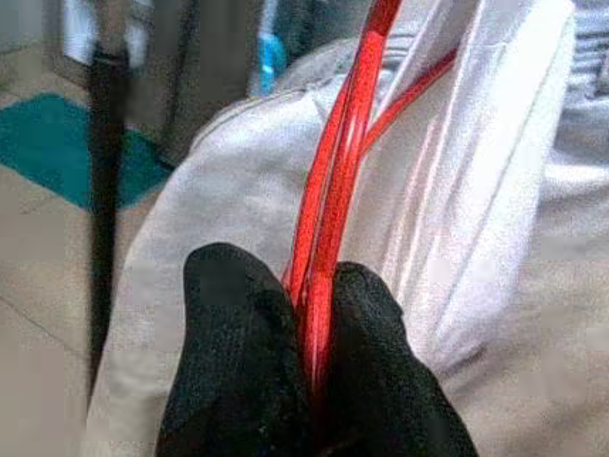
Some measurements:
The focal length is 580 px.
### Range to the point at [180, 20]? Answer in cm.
105cm

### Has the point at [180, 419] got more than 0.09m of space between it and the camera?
no

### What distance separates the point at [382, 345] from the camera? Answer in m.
0.07m

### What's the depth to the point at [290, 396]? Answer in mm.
63mm

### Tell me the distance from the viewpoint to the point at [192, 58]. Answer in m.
1.09m

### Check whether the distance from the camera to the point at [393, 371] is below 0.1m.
yes

